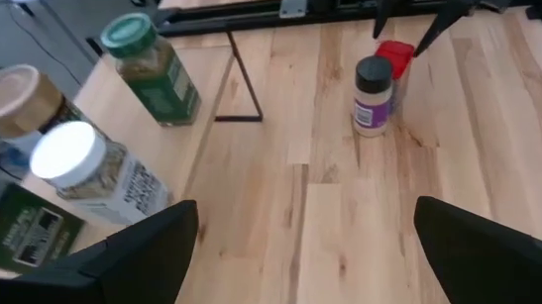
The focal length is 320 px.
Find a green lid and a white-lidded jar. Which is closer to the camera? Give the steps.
Green lid: pixel (128, 37), depth ≈ 26.1 cm
White-lidded jar: pixel (85, 163), depth ≈ 19.9 cm
Depths: 19.9 < 26.1
Answer: white-lidded jar
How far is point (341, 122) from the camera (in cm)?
49.0
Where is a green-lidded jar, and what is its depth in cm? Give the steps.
Position in the image: (150, 67)
Edge pixels: (130, 88), (175, 53)
Span in the image = √((175 − 130)² + (88 − 53)²) = 57 px
True span ≈ 5.3 cm
Depth = focal length × true span / span in the image = 320 × 5.3 / 57 = 29.8 cm
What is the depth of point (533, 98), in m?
0.450
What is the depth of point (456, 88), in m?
0.484
